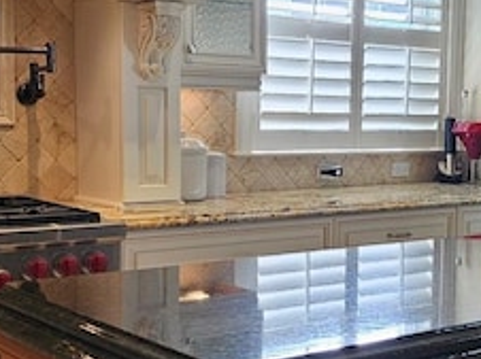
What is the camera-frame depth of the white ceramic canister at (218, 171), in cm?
400.0
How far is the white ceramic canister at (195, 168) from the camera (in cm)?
381.1
